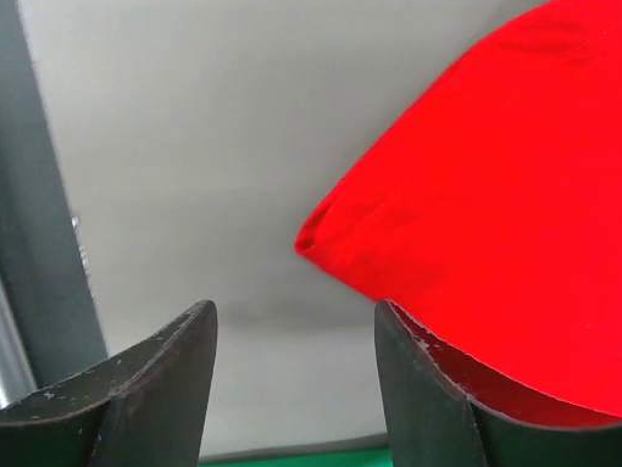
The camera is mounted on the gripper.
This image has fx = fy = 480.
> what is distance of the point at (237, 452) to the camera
196 millimeters
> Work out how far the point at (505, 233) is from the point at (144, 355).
127 millimeters
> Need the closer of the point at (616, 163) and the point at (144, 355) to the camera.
the point at (144, 355)
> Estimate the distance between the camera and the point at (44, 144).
155 millimeters
